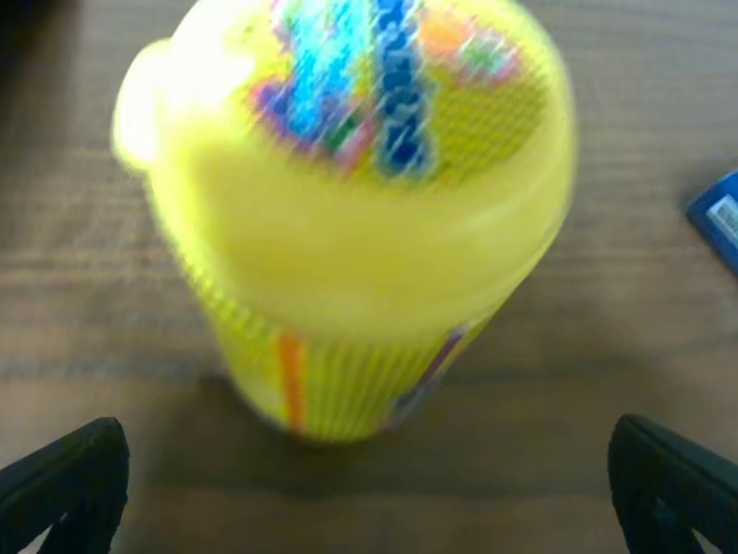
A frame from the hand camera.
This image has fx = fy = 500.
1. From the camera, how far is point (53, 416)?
That's 12.2 centimetres.
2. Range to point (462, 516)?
Roughly 12.2 centimetres.
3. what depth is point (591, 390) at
Looks like 14.1 centimetres.
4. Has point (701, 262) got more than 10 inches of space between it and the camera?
Nope.
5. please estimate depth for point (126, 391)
That's 12.7 centimetres.
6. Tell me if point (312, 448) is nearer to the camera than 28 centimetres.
Yep.
